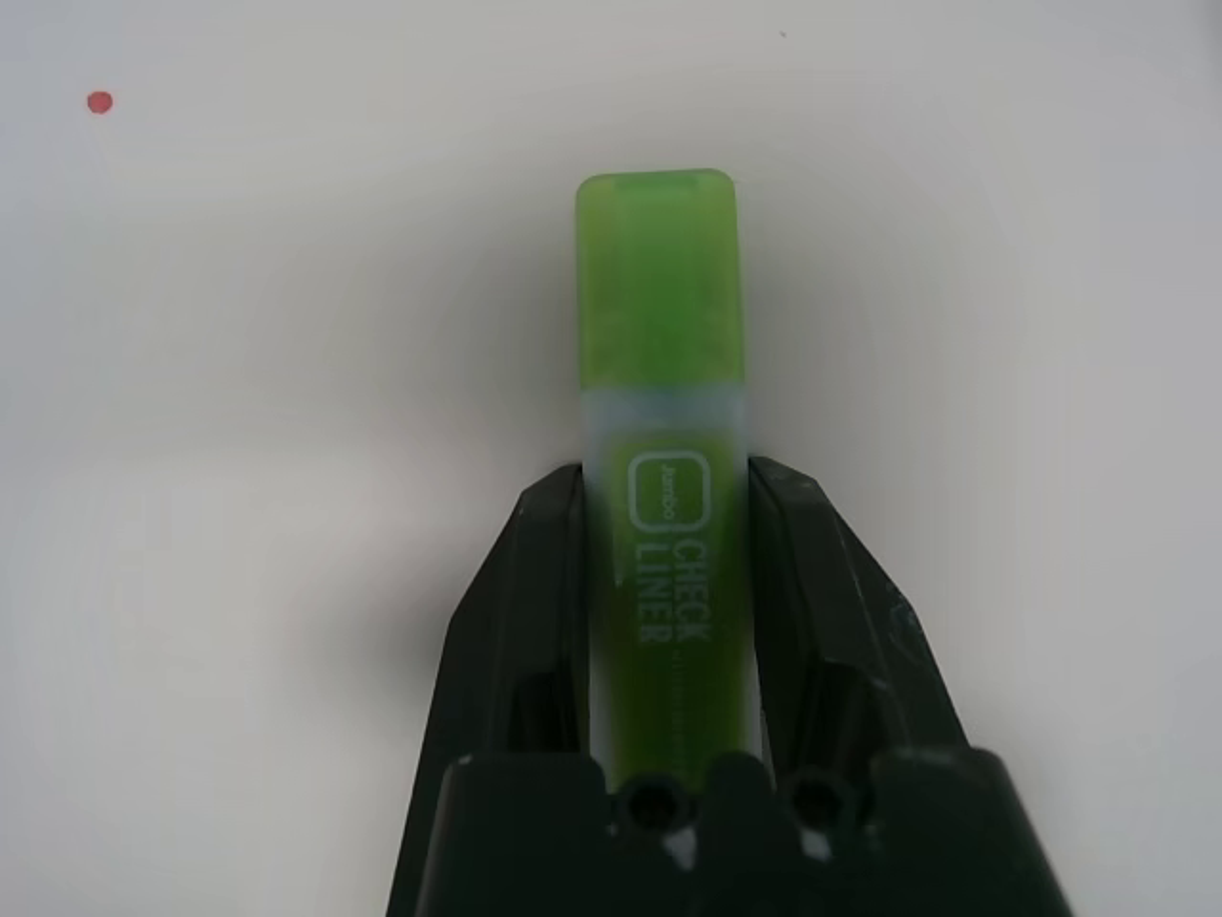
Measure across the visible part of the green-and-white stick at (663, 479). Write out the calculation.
Real size: about 2.3 cm
Endpoints: (587, 482), (746, 476)
Size in pixels = sqrt((746 - 587)^2 + (482 - 476)^2) = 159 px
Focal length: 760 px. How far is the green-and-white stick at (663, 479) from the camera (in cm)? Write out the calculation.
Depth = focal length * real size / size in pixels = 760 * 2.3 / 159 = 11.0 cm
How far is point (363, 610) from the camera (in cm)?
12.3
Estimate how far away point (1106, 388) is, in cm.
12.2
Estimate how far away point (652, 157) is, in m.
0.13
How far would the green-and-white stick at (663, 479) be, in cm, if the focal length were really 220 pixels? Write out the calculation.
Depth = focal length * real size / size in pixels = 220 * 2.3 / 159 = 3.2 cm
